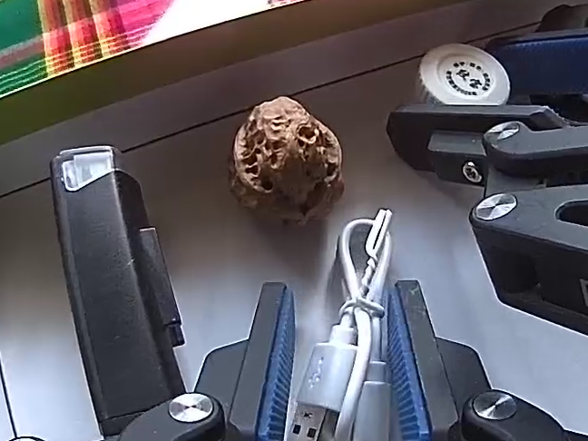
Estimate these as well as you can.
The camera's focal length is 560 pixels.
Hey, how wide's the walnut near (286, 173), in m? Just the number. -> 0.026
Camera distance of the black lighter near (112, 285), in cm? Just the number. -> 10.2
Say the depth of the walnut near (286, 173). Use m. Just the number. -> 0.121
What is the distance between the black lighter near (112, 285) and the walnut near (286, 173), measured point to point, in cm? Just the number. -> 4.4
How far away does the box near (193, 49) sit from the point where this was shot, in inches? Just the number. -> 5.4
